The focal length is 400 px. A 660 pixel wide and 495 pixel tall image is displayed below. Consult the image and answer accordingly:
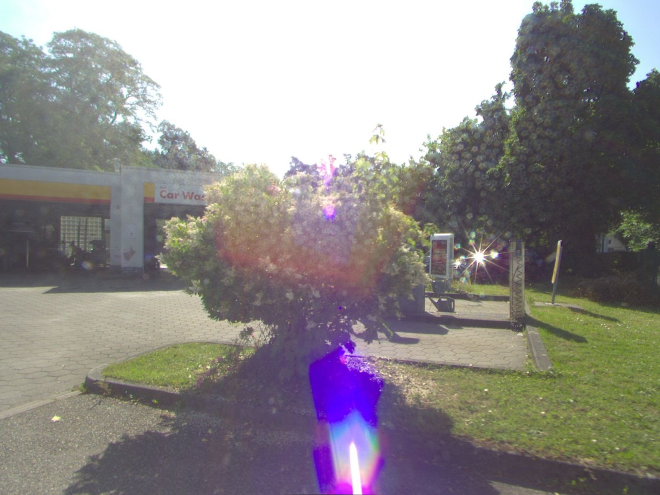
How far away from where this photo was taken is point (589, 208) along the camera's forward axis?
13308 mm

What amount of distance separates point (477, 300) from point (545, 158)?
20.9 ft

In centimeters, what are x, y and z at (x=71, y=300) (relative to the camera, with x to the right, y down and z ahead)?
(-669, 132, 1050)

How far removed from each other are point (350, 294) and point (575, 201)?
12.8 m

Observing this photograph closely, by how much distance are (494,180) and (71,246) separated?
81.1 ft

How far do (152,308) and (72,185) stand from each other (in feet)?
39.4

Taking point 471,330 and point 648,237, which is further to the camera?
point 648,237

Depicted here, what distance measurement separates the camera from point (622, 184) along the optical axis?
13.0 meters

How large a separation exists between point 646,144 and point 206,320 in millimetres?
14090

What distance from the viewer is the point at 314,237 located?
150 inches

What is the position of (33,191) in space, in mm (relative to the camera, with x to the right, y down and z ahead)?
(-12806, -2319, 17556)

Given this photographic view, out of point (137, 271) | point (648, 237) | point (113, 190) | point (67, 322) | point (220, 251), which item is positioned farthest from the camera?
point (648, 237)

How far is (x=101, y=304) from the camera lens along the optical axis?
10086 millimetres

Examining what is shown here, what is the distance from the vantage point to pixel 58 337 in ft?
22.1

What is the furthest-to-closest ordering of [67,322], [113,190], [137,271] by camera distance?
[113,190] → [137,271] → [67,322]

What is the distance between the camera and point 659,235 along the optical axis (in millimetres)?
34009

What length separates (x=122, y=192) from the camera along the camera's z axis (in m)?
18.9

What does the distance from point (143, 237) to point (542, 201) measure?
15.9 metres

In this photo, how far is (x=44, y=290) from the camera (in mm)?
11929

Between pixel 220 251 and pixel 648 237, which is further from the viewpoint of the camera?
pixel 648 237

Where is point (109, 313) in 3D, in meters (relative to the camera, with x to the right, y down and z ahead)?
(-4.83, 1.39, 8.86)

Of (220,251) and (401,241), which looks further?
(220,251)

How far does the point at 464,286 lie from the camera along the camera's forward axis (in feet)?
43.2
